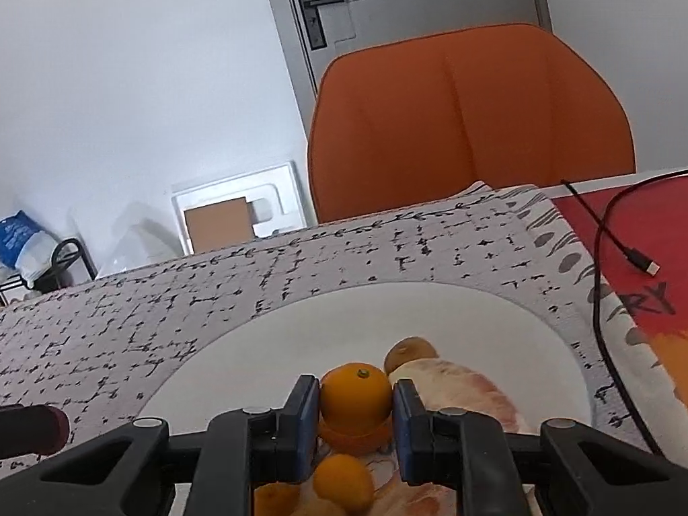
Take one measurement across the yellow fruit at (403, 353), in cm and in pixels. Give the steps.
Actual size ≈ 2.4 cm
Edge pixels: (384, 361), (431, 344)
Size in pixels = √((431 − 384)² + (361 − 344)²) = 50 px
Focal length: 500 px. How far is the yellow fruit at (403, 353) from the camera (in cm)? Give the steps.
Distance from the camera = focal length × actual size ÷ size in pixels = 500 × 2.4 ÷ 50 = 24.0 cm
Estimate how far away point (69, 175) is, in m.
1.71
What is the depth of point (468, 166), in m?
0.73
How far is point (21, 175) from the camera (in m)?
1.70
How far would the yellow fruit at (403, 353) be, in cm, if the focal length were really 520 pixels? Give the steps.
Distance from the camera = focal length × actual size ÷ size in pixels = 520 × 2.4 ÷ 50 = 25.0 cm
